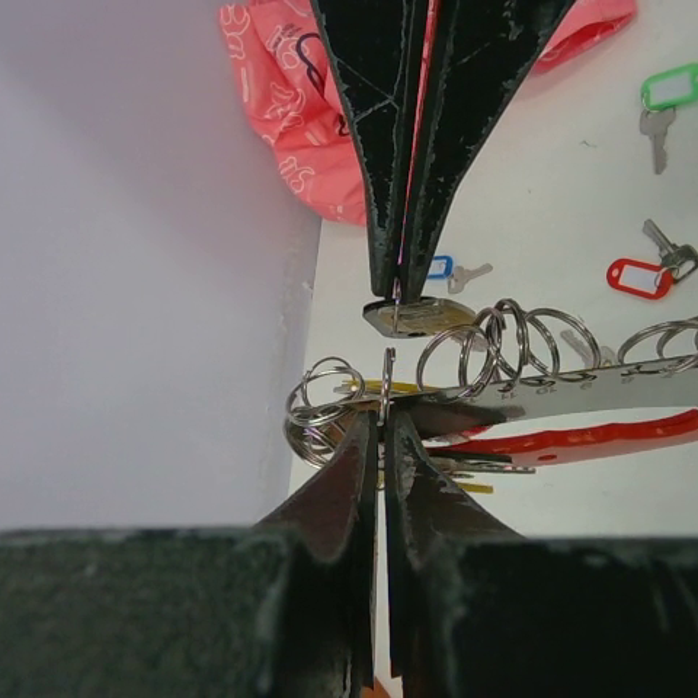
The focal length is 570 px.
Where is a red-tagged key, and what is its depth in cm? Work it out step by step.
Pixel: (636, 277)
Edges: (608, 271), (671, 286)
Size in pixels = √((671 − 608)² + (286 − 271)²) = 65 px
Physical size ≈ 4.5 cm
Distance from the camera = focal length × physical size ÷ size in pixels = 570 × 4.5 ÷ 65 = 39.5 cm
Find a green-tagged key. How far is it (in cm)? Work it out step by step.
Pixel: (681, 86)
Edges: (670, 69), (681, 104)
Size in pixels = √((681 − 670)² + (104 − 69)²) = 37 px
Physical size ≈ 2.5 cm
Distance from the camera = focal length × physical size ÷ size in pixels = 570 × 2.5 ÷ 37 = 38.5 cm
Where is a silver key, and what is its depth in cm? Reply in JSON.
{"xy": [655, 122], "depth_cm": 39.0}
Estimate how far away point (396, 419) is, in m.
0.134
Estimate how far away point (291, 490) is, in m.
0.691
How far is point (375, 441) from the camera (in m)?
0.121
